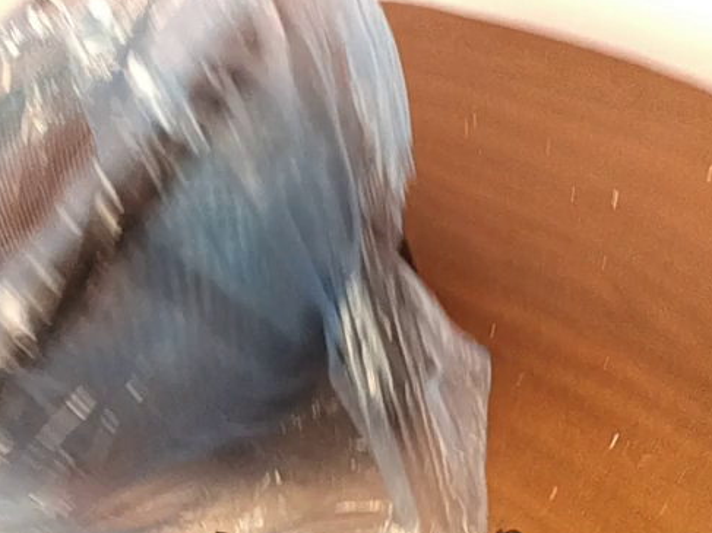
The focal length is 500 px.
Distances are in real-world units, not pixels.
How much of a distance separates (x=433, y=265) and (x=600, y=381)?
5.56 inches

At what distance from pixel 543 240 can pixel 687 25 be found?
241 millimetres

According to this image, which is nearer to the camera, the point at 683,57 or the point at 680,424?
the point at 680,424

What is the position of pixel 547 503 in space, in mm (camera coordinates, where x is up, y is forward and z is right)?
(-138, 253, 113)

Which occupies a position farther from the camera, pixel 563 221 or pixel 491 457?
pixel 563 221

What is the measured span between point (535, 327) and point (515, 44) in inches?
11.24

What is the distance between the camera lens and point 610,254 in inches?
12.20

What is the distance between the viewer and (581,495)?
9.79 inches

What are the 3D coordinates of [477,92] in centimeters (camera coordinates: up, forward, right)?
(15.5, 41.4, 10.7)

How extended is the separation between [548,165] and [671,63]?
176 millimetres

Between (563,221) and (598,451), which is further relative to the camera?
(563,221)

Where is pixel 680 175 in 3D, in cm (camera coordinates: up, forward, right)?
(7.2, 31.6, 24.5)

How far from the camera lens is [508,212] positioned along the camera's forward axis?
35.0 cm

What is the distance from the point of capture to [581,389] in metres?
0.278

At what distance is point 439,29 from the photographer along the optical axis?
0.472 metres

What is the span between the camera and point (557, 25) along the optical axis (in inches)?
16.70

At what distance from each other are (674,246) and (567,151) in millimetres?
112

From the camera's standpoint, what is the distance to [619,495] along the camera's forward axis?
24.0cm

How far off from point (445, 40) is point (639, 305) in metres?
0.322

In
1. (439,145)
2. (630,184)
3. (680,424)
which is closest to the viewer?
(680,424)

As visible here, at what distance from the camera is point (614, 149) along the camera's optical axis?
1.132ft

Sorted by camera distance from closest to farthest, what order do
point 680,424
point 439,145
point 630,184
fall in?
point 680,424 < point 630,184 < point 439,145

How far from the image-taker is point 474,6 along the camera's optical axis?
0.472 meters
